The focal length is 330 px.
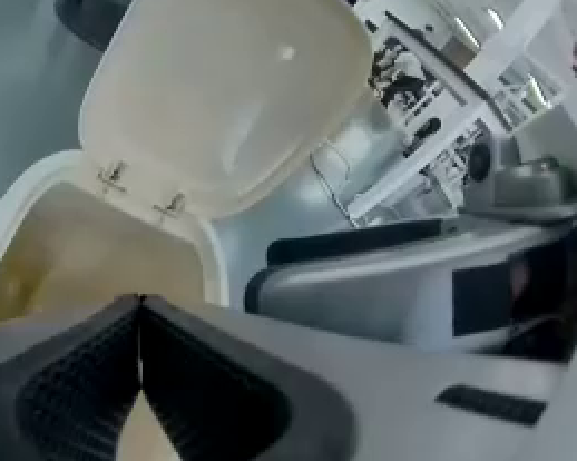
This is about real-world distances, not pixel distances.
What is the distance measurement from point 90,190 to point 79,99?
758mm

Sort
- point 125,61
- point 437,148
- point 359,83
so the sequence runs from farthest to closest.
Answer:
1. point 437,148
2. point 359,83
3. point 125,61

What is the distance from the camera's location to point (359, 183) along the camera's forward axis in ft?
6.470

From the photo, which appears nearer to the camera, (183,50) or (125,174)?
(183,50)

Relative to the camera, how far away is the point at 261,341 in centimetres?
10.8

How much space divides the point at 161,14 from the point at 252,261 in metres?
0.904

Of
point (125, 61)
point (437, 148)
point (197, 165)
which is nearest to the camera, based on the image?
point (125, 61)

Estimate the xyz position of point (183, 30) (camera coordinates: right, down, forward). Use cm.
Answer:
(-6.3, -13.7, 19.8)

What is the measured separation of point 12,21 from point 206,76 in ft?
3.654

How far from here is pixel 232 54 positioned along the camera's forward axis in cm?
22.0

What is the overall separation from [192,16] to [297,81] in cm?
9.2

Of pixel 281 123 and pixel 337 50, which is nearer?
pixel 337 50

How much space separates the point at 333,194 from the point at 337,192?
5.4 cm

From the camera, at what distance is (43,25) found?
809 millimetres

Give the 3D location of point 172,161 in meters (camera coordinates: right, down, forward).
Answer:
(-0.101, -0.060, 0.289)

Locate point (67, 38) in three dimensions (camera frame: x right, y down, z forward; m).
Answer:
(-0.734, -0.668, 0.869)

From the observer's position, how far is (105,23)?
1054 millimetres

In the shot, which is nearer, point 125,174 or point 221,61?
point 221,61

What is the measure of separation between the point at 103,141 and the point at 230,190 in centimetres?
12.8

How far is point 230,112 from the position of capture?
259 mm

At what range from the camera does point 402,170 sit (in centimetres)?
144.2

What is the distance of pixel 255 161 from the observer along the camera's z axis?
30.0cm

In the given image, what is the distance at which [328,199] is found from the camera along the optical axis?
1592 millimetres
